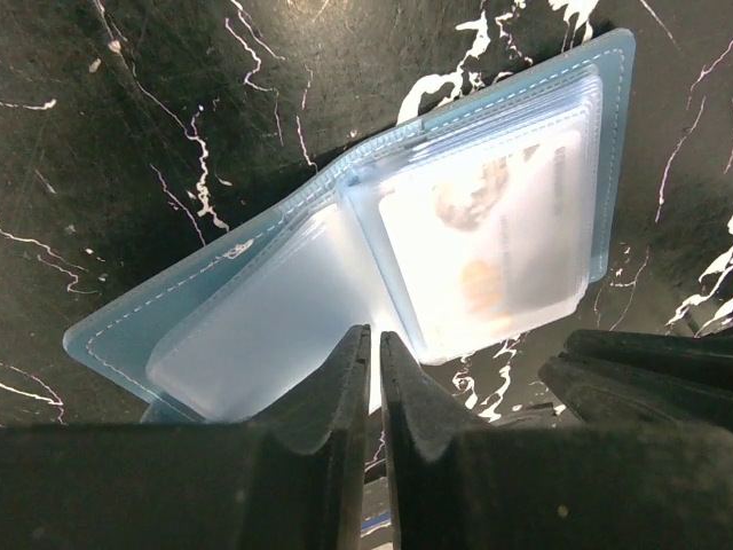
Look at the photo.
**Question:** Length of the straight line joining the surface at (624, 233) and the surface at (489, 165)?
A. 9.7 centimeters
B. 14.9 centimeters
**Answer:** A

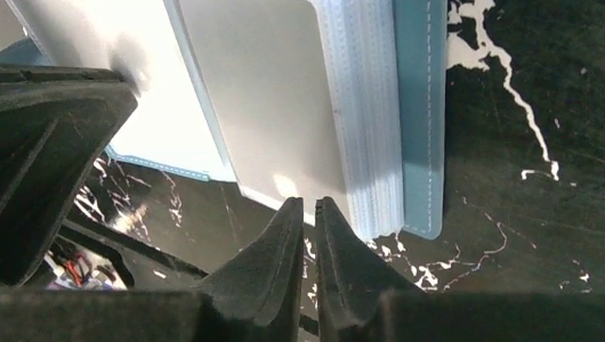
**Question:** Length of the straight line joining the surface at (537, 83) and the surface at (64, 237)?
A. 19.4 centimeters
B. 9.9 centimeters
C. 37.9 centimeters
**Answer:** C

